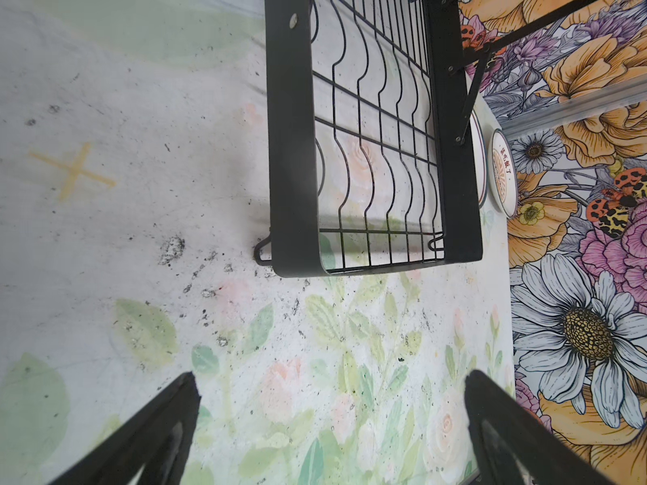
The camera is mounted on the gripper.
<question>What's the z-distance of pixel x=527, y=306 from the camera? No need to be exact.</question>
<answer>0.68 meters</answer>
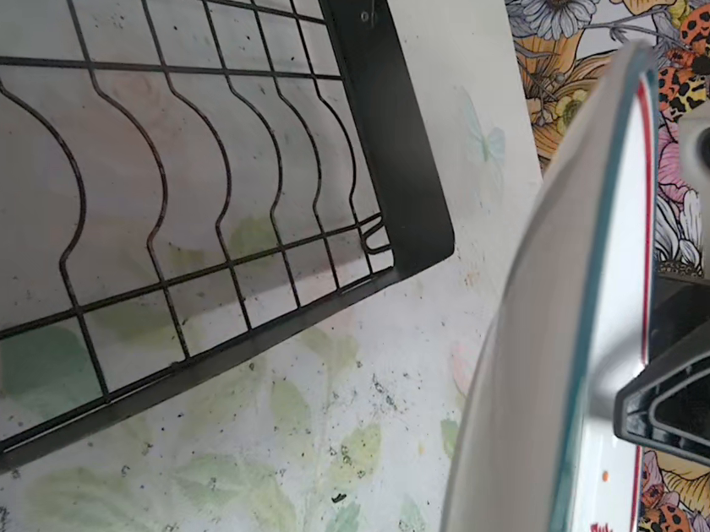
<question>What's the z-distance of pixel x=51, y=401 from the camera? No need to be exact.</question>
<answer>0.24 meters</answer>
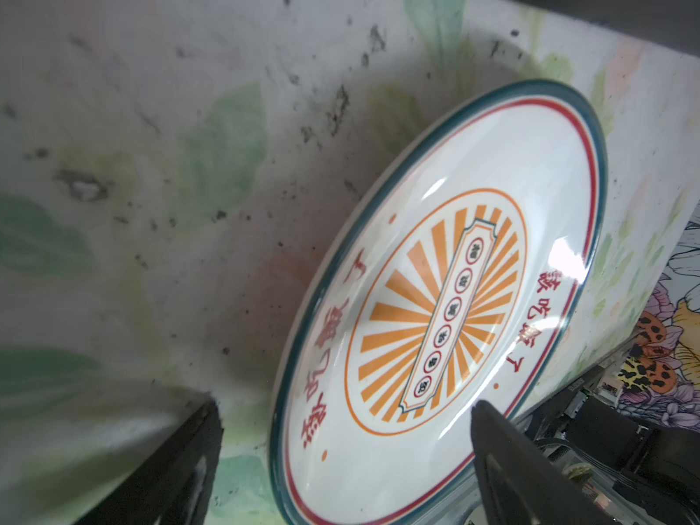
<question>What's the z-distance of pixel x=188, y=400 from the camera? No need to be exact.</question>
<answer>0.09 meters</answer>
